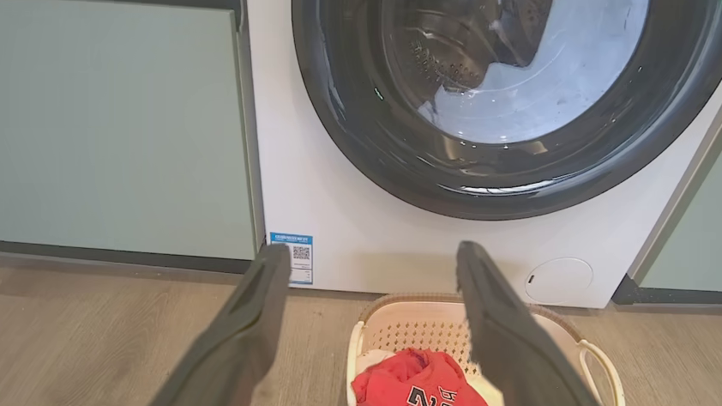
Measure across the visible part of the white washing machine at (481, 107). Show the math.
Physical size ≈ 59.8 cm
Edges: (255, 107), (719, 107)
Size in the image = 719 - 255 = 464 px
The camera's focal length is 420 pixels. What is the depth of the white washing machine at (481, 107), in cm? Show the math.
Depth = focal length × physical size / size in the image = 420 × 59.8 / 464 = 54.1 cm
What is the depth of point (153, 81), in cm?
52.8
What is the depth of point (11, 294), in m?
0.71
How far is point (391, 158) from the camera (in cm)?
54.8
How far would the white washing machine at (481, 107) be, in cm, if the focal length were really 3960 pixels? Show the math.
Depth = focal length × physical size / size in the image = 3960 × 59.8 / 464 = 510.4 cm
